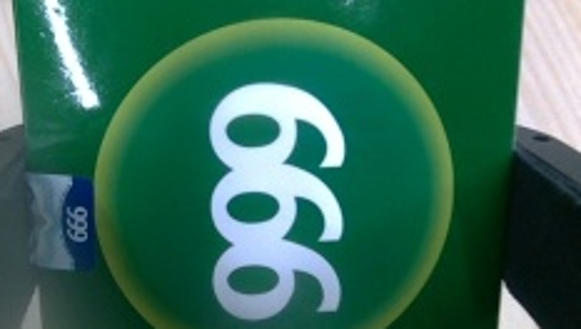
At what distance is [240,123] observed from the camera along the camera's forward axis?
0.254 ft

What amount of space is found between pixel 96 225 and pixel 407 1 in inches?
2.19

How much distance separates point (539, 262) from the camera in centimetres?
8.4

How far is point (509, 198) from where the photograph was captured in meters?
0.088

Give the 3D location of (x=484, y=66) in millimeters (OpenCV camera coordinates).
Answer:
(28, -14, 81)

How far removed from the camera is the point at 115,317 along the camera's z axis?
0.084 m

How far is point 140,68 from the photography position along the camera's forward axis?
7.5 cm

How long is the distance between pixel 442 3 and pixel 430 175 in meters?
0.025

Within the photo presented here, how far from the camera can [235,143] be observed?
0.078 metres

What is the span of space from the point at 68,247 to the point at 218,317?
0.025 m

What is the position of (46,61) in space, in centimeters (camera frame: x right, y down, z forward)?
(-3.5, -1.5, 7.4)

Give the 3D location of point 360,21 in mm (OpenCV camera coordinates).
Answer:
(10, -20, 76)

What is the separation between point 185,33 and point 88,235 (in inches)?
1.33

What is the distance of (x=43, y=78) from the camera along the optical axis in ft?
0.243

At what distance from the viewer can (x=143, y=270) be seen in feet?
0.268

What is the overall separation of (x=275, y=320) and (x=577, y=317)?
0.040 meters

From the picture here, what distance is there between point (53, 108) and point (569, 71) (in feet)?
0.828

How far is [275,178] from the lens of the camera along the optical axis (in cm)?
8.0
